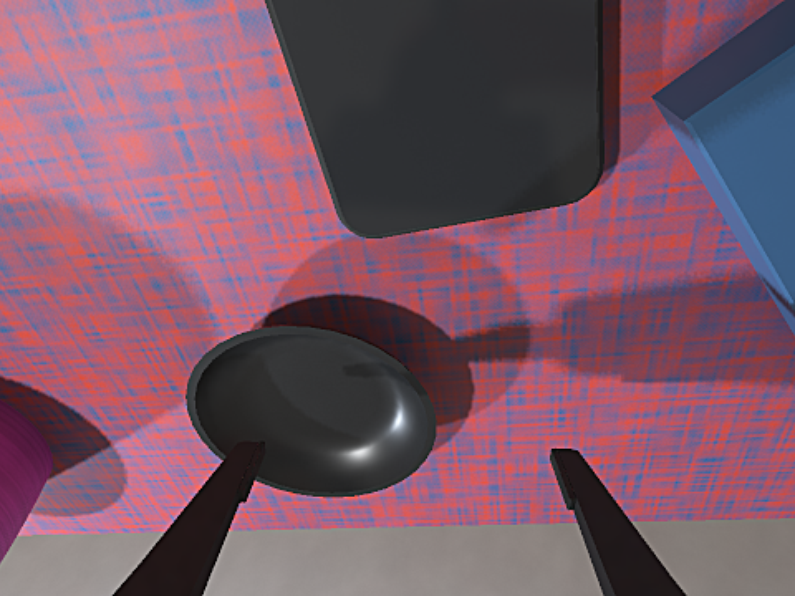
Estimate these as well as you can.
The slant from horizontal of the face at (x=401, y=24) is 0 deg.
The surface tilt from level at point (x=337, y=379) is 0 deg.
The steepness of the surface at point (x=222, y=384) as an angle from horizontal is 42 deg.
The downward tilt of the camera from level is 54 deg.
